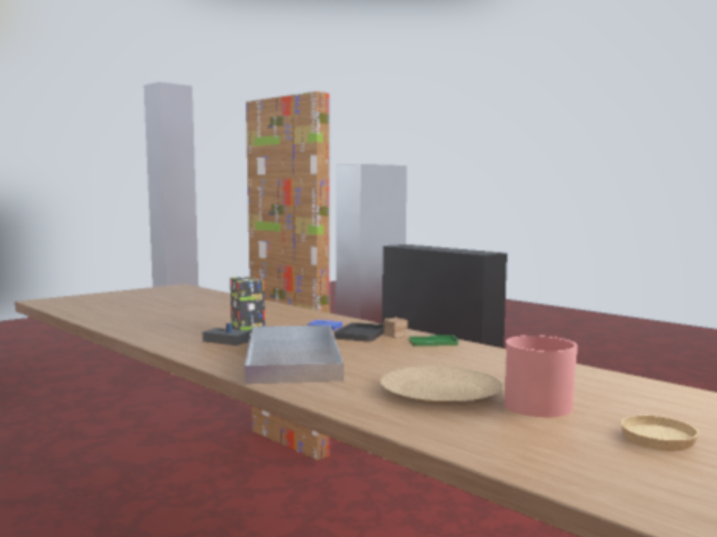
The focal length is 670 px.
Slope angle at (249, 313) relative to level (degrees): 90
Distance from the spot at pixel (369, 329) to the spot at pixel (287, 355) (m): 0.283
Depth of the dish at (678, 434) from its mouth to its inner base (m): 0.012
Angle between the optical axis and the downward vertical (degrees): 83
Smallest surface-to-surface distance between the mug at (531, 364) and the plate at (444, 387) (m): 0.007
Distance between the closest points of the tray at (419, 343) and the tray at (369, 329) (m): 0.068
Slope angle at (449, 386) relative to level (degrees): 1
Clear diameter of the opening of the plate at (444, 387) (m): 0.185
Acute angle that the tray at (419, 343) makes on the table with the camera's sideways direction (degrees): 7
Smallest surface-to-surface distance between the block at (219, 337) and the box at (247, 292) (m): 0.014
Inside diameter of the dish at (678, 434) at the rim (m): 0.088
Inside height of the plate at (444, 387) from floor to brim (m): 0.012
